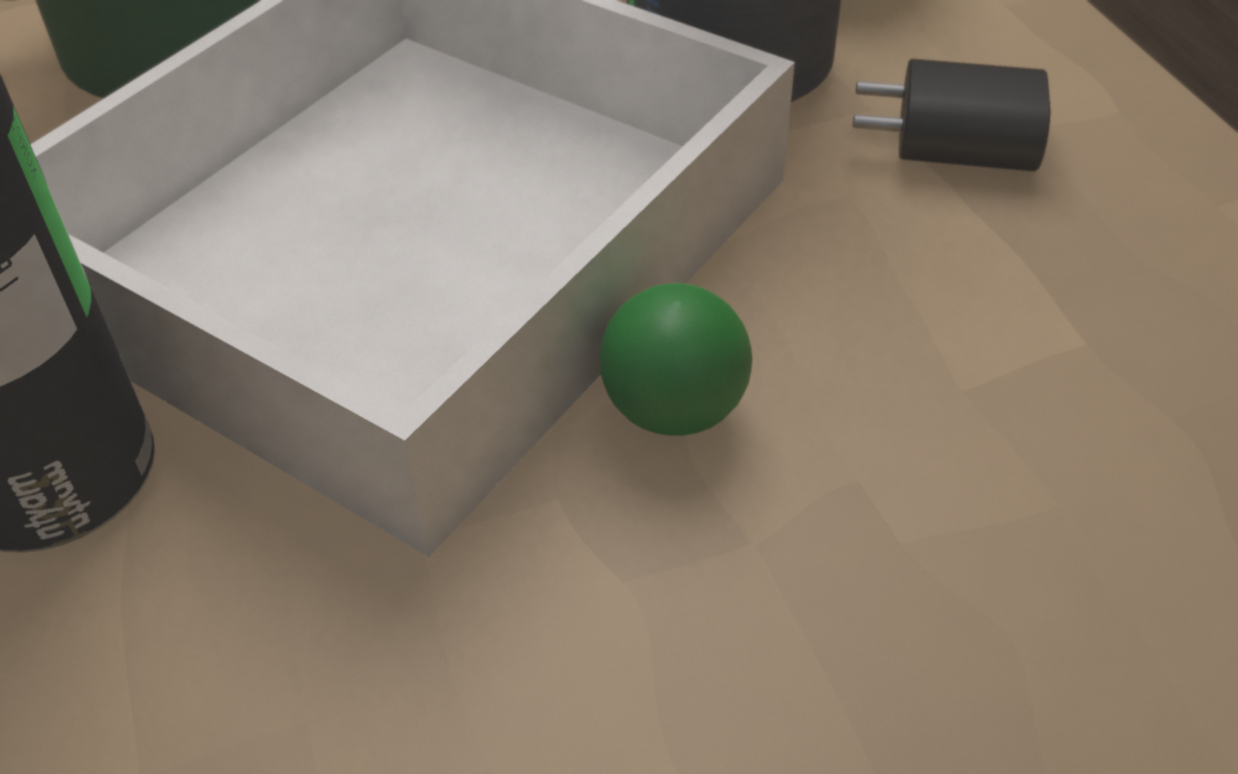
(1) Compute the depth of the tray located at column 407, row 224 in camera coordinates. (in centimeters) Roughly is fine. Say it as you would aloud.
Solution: forty-one centimetres
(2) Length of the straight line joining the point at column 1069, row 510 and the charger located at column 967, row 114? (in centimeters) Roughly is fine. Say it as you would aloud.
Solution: fourteen centimetres
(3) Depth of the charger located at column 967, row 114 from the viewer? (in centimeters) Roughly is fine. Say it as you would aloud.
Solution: forty-one centimetres
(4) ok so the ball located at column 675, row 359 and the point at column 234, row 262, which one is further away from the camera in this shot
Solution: the point at column 234, row 262
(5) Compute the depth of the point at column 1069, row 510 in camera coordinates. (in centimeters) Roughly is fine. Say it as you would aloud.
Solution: thirty-three centimetres
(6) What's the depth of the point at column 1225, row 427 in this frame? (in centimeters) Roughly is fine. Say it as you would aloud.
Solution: thirty-five centimetres
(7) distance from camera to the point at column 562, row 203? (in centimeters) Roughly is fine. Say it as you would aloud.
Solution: forty-one centimetres
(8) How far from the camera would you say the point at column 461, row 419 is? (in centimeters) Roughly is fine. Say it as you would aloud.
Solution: thirty-one centimetres
